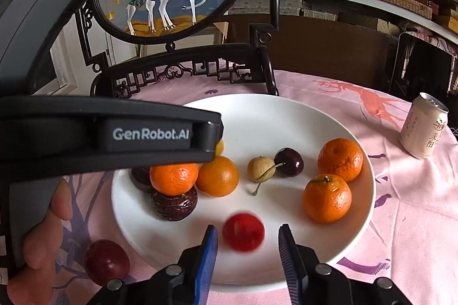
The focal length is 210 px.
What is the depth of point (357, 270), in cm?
14.3
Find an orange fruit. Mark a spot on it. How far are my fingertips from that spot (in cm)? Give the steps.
Where the fingertips would meet: at (251, 235), depth: about 12.9 cm
Orange fruit: at (326, 194), depth: about 15.0 cm
Ahead = object depth - fingertip depth = 15.0 - 12.9 = 2.1 cm
Right of the fingertips: about 5.7 cm
Down from the fingertips: about -2.4 cm
Total distance = sqrt(ahead^2 + right^2 + down^2) = sqrt(2.1^2 + 5.7^2 + (-2.4)^2) = 6.5 cm
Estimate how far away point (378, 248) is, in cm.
15.4
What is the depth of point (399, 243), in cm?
15.4
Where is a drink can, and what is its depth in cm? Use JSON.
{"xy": [418, 132], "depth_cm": 22.0}
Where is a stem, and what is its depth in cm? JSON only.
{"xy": [281, 164], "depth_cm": 19.4}
